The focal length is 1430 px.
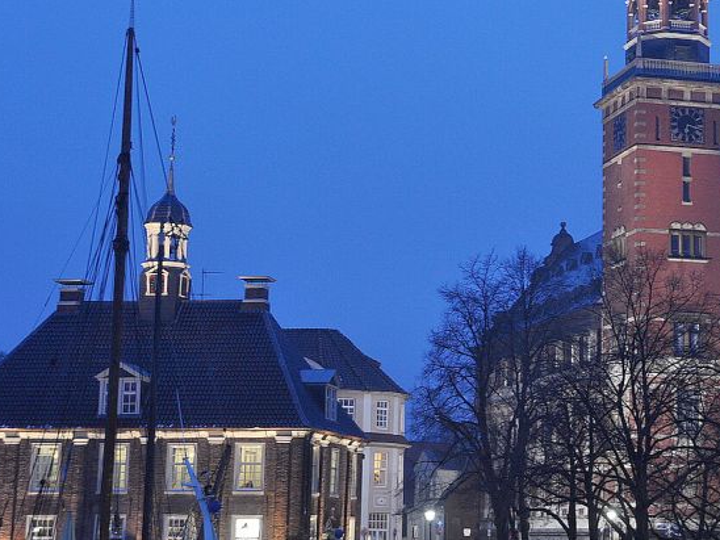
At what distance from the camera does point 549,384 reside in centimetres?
5242

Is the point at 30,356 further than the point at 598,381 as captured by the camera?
Yes

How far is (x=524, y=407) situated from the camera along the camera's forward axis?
2285 inches

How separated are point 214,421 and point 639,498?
99.1 ft

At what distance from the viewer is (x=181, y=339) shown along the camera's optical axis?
233ft

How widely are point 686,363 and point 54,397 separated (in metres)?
32.4

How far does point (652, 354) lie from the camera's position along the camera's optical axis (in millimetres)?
44142

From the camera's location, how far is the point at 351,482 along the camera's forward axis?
75957 millimetres

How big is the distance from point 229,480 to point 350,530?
1106 cm

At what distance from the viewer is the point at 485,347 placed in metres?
60.0

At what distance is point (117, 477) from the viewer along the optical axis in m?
66.7

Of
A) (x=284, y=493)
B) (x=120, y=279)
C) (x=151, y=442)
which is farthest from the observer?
(x=284, y=493)

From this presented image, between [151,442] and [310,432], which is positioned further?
[310,432]

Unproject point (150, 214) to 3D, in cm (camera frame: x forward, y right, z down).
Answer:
(7578, -1094, -290)

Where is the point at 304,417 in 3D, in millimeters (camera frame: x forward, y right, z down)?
(66092, -2541, 6746)

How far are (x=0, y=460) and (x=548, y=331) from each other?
26.2 m

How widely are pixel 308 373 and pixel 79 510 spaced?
12.7 metres

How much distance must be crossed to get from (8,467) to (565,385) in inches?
1163

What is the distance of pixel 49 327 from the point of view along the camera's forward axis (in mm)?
73372

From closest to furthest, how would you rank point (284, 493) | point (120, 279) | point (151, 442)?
point (120, 279)
point (151, 442)
point (284, 493)

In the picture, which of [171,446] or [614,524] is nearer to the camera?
[614,524]

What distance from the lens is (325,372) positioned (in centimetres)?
7138

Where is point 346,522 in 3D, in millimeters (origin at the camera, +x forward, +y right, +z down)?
(72752, -675, 12736)
